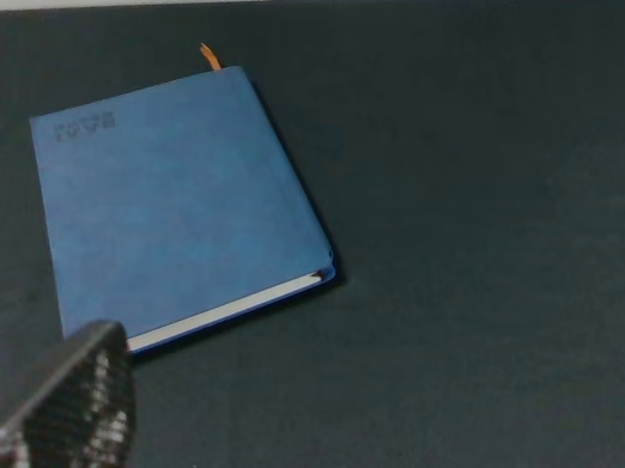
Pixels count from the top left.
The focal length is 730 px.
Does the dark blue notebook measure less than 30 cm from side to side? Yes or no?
Yes.
